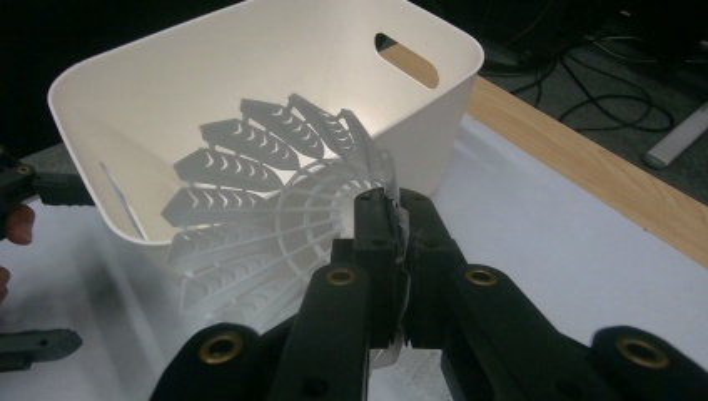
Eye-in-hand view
1. Straight-line distance, the surface at (176, 116) to the white plastic shuttlecock at (269, 219)? Use a full sentence.
Taking depth into account, the surface at (176, 116) and the white plastic shuttlecock at (269, 219) are 0.208 metres apart.
2. is the white plastic shuttlecock at (269, 219) more distant from the lens than the surface at (176, 116)
no
3. Compute the depth of the surface at (353, 27) in camera coordinates. Use a full sentence.
In camera coordinates, the surface at (353, 27) has a depth of 0.350 metres.
4. Tell me how far into the scene the surface at (35, 49) sits, measured from the camera. Use a full sentence.
The surface at (35, 49) has a depth from the camera of 0.950 metres.
5. What depth does the camera see the surface at (581, 34) at? Use a full sentence.
The depth of the surface at (581, 34) is 1.628 metres.
6. From where the camera stands, is the surface at (147, 79) or the surface at (381, 238) closer? Use a full sentence.
Between the surface at (147, 79) and the surface at (381, 238), the one that comes first in depth is the surface at (381, 238).
